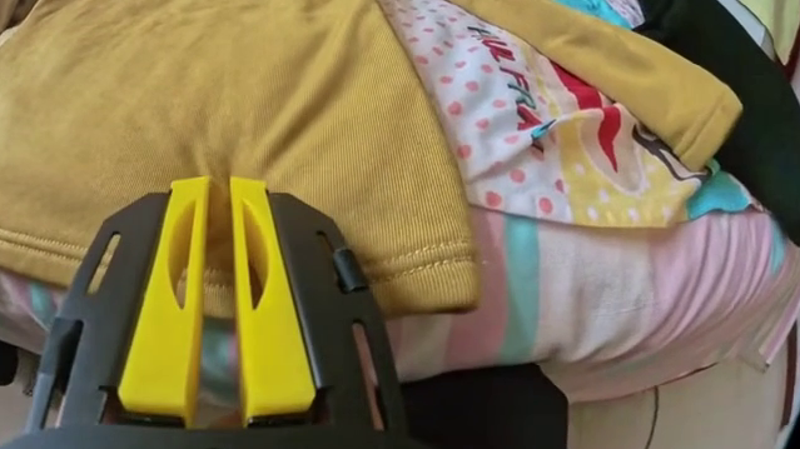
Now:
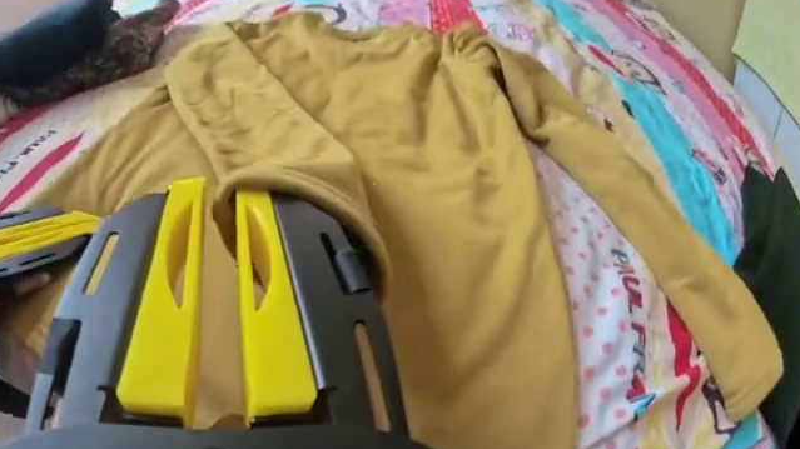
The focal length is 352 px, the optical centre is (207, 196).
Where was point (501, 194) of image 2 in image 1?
[332, 2]
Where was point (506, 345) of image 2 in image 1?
[341, 96]
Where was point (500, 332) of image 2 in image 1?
[332, 88]
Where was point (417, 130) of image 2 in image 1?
out of view
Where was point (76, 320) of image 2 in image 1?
on the gripper
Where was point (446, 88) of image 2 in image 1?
out of view
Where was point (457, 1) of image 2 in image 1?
out of view
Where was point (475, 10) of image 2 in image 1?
out of view
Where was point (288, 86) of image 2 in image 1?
out of view
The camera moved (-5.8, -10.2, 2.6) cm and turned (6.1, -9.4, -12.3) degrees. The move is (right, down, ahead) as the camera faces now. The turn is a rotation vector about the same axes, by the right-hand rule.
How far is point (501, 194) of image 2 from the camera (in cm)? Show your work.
Match in image 1: (332, 2)
Lens distortion: too large to triangulate
Depth ~ 22.5 cm
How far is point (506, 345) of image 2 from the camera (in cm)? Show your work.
Match in image 1: (341, 96)
Lens distortion: too large to triangulate
Depth ~ 14.7 cm
